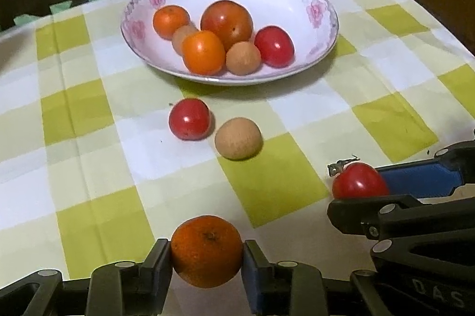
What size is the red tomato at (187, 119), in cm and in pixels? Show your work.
True span ≈ 2.8 cm
Opposite edges: (168, 119), (210, 119)
Apparent span = 210 - 168 = 42 px
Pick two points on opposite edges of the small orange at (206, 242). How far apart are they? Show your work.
True span ≈ 3.1 cm
Opposite edges: (206, 215), (206, 287)
Apparent span = 287 - 215 = 72 px
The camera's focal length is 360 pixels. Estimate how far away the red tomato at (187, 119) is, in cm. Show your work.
Depth = focal length × true span / apparent span = 360 × 2.8 / 42 = 24.0 cm
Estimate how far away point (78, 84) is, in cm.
28.2
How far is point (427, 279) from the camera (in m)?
0.08
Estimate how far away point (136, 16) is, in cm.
29.3
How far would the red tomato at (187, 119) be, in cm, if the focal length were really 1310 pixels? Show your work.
Depth = focal length × true span / apparent span = 1310 × 2.8 / 42 = 87.3 cm
